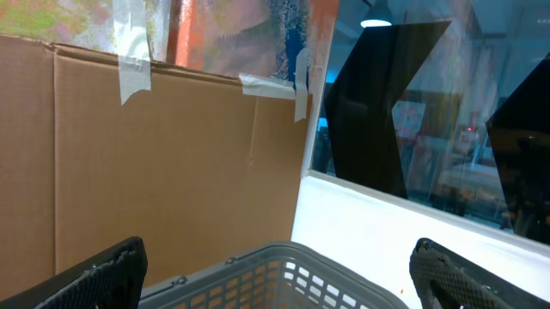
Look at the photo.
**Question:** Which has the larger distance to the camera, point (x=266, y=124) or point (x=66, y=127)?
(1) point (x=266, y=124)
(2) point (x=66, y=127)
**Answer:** 1

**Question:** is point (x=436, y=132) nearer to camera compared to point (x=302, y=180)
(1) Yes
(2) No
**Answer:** 1

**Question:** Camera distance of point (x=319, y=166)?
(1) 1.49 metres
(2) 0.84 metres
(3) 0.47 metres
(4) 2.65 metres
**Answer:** 2

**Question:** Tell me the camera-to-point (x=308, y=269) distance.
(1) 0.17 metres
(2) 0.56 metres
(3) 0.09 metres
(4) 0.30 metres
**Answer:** 2

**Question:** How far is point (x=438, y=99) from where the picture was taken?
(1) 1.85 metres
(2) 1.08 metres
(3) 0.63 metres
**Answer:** 3

